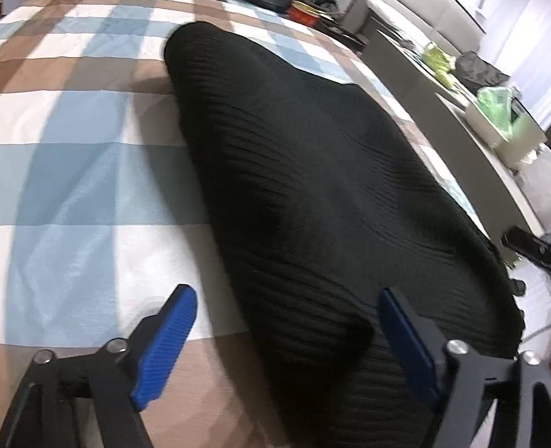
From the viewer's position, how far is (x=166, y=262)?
0.498 ft

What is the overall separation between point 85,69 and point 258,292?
264 millimetres

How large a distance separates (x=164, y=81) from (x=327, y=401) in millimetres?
283

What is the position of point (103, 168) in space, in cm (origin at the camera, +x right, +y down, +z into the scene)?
(-11.5, -3.6, 16.3)

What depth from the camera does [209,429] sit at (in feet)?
0.36

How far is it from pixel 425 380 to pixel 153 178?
0.18 m

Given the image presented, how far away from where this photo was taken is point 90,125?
6.85 inches

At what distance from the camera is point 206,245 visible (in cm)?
16.9

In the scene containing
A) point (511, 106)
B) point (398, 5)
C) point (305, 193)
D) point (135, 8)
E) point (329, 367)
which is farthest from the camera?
point (398, 5)

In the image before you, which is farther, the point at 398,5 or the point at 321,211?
the point at 398,5

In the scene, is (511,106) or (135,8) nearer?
(135,8)

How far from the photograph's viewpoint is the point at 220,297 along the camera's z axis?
154 millimetres

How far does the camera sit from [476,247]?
198 millimetres

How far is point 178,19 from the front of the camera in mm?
331

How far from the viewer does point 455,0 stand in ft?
7.48

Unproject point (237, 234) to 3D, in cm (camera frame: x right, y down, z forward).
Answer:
(-2.0, 0.5, 14.5)

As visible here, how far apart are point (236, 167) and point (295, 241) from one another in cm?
5.0

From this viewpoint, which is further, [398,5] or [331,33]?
[398,5]

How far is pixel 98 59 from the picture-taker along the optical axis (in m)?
0.22

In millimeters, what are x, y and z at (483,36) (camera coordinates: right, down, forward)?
(3108, -2800, 2691)

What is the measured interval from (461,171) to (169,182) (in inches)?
21.64

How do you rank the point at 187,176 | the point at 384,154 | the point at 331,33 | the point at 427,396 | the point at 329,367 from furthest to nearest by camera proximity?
the point at 331,33
the point at 384,154
the point at 187,176
the point at 329,367
the point at 427,396

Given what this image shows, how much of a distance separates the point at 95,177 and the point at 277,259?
0.13 meters
